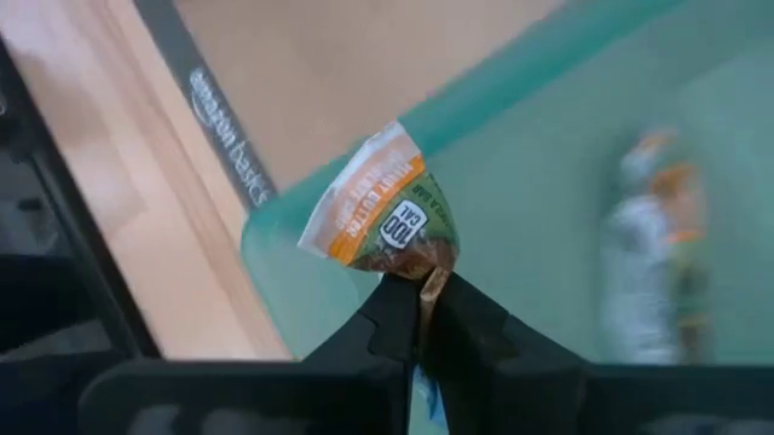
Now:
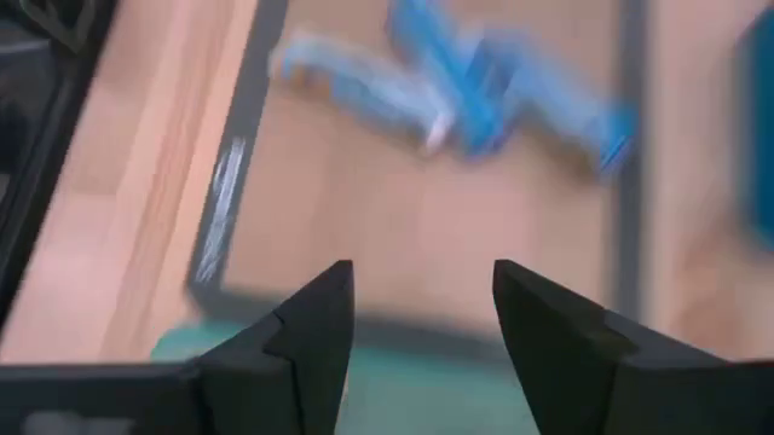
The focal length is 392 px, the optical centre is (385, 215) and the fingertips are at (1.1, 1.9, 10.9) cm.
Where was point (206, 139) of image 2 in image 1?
[178, 116]
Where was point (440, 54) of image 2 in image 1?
out of view
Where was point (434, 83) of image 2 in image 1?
out of view
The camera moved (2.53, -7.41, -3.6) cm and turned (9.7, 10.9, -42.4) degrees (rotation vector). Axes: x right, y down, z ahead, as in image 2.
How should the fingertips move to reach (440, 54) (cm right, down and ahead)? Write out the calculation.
Same point in image 1: out of view, so can't triangulate
Estimated depth ≈ 26.3 cm
Right of the camera = (x − centre x) × depth / focal length = (440 − 385) × 26.3 / 392 = 3.7 cm
Down from the camera = (y − centre y) × depth / focal length = (54 − 215) × 26.3 / 392 = -10.8 cm
Offset = (right, down, depth) − fingertips = (3.7, -10.8, 26.3) − (1.1, 1.9, 10.9) = (2.6, -12.7, 15.4) cm
Would the fingertips close on that exact spot? no
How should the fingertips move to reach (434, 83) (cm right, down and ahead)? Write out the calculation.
Same point in image 1: out of view, so can't triangulate
Estimated depth ≈ 26.5 cm
Right of the camera = (x − centre x) × depth / focal length = (434 − 385) × 26.5 / 392 = 3.3 cm
Down from the camera = (y − centre y) × depth / focal length = (83 − 215) × 26.5 / 392 = -8.9 cm
Offset = (right, down, depth) − fingertips = (3.3, -8.9, 26.5) − (1.1, 1.9, 10.9) = (2.2, -10.8, 15.6) cm
Would the fingertips close on that exact spot? no
